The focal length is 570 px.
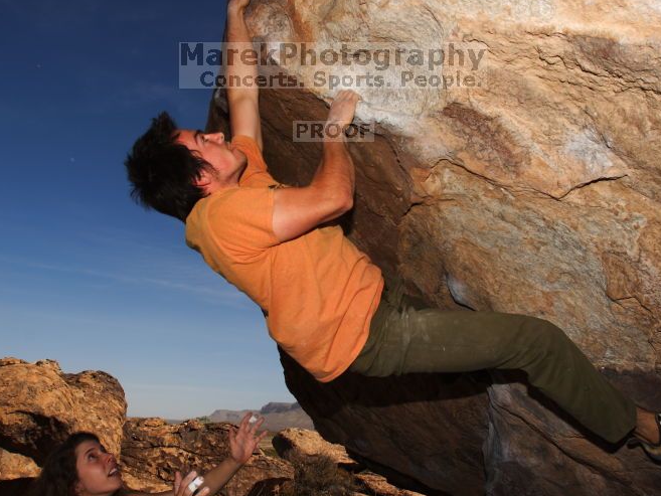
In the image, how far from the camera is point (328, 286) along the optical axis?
2.67 meters

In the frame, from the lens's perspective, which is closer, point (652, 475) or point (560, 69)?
point (560, 69)

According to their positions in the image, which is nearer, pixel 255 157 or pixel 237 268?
pixel 237 268

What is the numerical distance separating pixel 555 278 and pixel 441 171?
2.95 feet

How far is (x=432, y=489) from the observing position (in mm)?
6655

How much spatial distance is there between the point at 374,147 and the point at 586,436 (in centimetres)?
234

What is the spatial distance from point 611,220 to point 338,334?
145 centimetres

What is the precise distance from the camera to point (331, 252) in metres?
2.73

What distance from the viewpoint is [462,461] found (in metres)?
5.43

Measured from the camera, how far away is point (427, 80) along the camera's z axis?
281 cm

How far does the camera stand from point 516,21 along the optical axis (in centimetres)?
231

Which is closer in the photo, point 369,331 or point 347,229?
point 369,331

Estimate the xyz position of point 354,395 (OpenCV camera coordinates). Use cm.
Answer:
(24, 150, 584)

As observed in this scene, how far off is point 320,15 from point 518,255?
1.72 meters

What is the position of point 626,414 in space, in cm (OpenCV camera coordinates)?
(148, 83, 288)

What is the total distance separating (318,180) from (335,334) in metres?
0.74

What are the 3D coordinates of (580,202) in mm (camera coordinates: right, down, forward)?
(1233, -224, 2830)

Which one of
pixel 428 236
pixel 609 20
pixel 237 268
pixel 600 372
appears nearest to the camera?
pixel 609 20

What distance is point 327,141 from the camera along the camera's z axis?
9.18 feet

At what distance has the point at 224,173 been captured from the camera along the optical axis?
2826mm

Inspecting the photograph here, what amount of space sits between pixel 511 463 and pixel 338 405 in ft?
7.37

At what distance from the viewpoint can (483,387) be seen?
180 inches

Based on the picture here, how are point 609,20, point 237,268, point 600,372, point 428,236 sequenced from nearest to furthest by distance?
point 609,20, point 237,268, point 600,372, point 428,236
